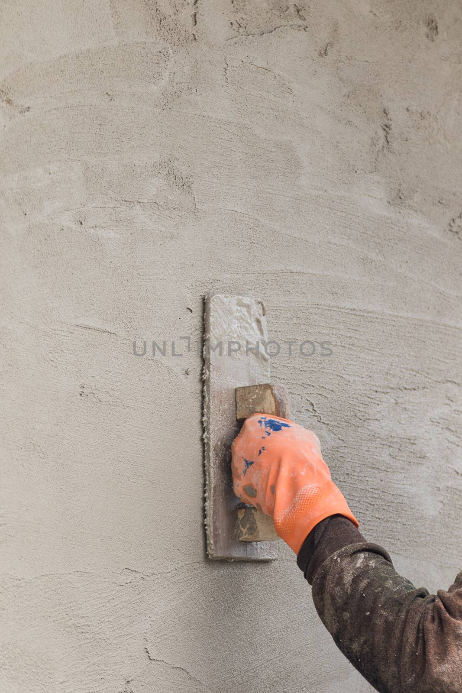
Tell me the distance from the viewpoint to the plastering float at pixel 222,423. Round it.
43 inches

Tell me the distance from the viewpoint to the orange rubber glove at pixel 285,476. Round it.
40 inches

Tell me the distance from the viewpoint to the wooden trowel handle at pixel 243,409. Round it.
43 inches

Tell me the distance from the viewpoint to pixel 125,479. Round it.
41 inches

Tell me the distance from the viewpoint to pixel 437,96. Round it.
54 inches

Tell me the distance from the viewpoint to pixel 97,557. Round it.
40 inches

